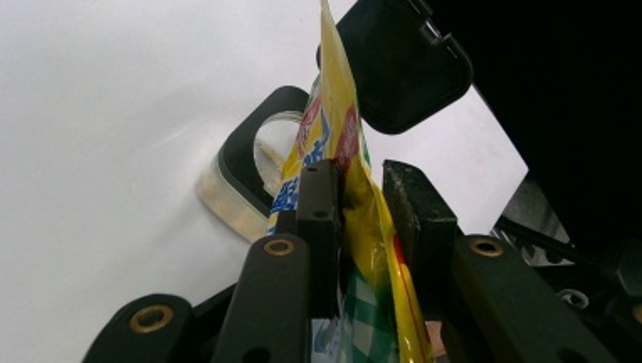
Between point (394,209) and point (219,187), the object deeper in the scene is point (219,187).
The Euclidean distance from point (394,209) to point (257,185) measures 12 cm.
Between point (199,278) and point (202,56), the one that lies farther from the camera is point (202,56).
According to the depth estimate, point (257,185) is 20 cm from the camera.
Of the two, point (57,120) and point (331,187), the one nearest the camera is point (331,187).
